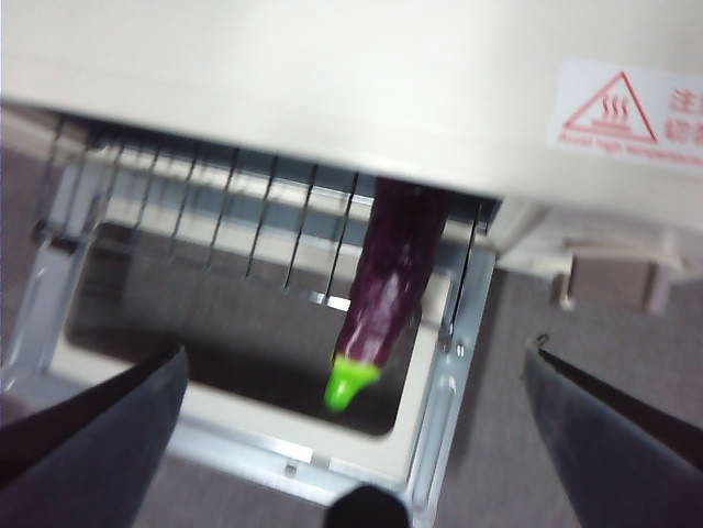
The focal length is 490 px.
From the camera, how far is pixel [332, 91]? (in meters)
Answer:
0.127 m
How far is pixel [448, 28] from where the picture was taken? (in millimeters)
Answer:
123 mm
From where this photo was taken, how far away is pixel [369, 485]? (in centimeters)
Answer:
28.4 cm
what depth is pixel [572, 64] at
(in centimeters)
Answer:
11.7 cm
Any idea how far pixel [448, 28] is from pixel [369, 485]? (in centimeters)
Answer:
24.6 cm
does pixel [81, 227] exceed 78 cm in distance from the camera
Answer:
no
